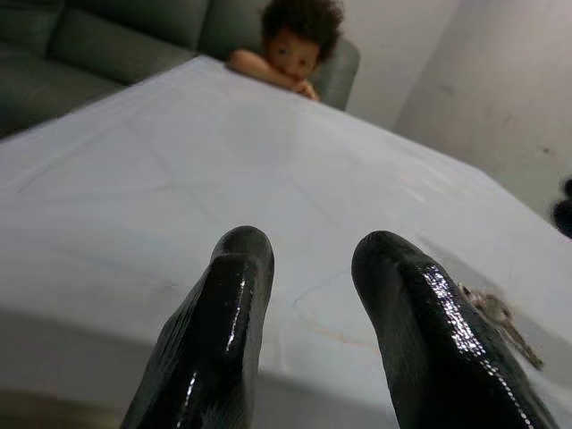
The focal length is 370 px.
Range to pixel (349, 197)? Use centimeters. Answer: About 36.5 cm from the camera.
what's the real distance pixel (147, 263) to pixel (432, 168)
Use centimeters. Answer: 67.6 cm or so.
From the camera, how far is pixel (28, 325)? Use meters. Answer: About 0.125 m.
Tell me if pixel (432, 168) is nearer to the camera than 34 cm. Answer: nope
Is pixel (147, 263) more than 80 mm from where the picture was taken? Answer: yep
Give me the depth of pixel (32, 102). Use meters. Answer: I'd say 0.936 m.
